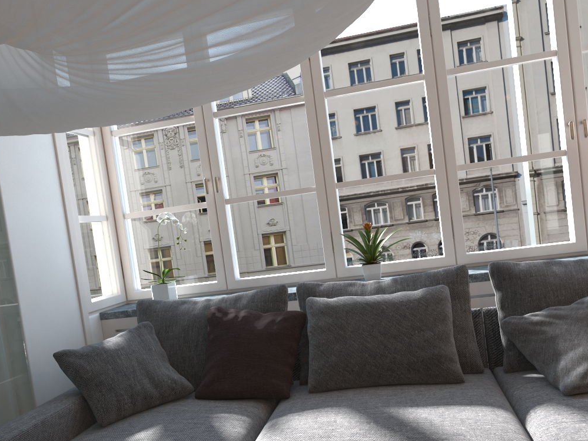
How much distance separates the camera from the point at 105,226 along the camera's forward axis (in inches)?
813

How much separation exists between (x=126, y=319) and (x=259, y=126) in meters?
59.0

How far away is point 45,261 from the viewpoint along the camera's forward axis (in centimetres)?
265

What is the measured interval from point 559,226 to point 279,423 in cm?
5169

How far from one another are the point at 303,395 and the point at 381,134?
2251 inches

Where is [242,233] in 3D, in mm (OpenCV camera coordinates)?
(-6136, 1552, 61738)

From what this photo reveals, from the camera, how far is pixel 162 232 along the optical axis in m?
63.4

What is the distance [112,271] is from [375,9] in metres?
17.9

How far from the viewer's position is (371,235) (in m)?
2.91

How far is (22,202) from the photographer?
101 inches

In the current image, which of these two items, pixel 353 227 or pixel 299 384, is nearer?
pixel 299 384

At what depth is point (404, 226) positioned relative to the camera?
56.9 metres

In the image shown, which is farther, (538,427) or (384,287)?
(384,287)

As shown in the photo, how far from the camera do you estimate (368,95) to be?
57.9 m

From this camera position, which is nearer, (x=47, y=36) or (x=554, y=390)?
(x=47, y=36)

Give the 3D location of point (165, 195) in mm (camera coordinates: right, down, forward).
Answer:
(-15528, -3030, 63432)

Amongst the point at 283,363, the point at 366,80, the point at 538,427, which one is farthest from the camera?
the point at 366,80

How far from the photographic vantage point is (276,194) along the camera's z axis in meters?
3.16

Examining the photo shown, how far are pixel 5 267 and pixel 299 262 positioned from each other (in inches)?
2270

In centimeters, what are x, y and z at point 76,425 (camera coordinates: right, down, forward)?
(-91, 86, 213)

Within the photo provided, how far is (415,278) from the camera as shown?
2449mm

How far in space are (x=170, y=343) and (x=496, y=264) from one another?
62.8 inches

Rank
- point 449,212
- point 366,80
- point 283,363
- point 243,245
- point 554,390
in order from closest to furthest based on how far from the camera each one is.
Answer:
point 554,390 → point 283,363 → point 449,212 → point 366,80 → point 243,245
